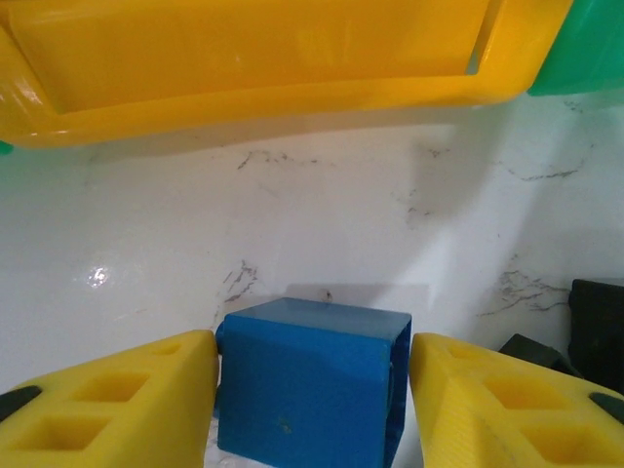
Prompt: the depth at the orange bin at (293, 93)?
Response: 8.3 centimeters

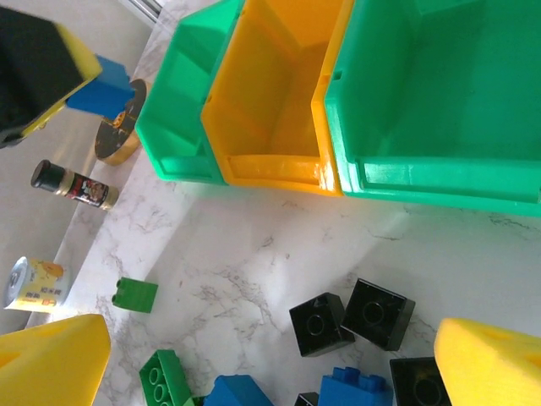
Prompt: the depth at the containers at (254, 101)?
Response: 30.7 centimeters

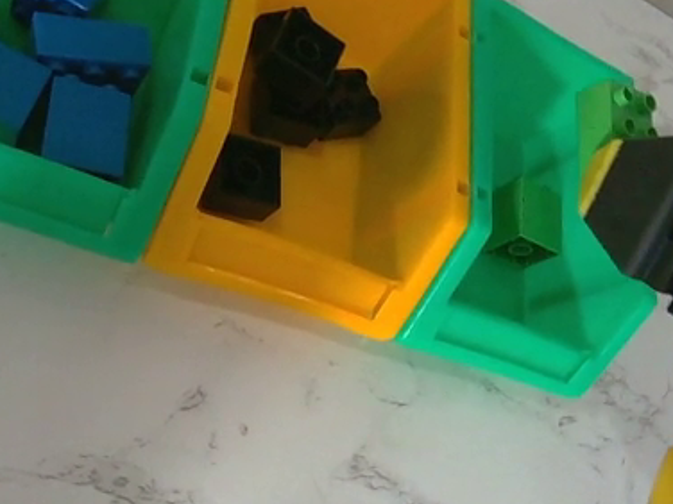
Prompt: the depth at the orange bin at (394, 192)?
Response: 34.6 centimeters

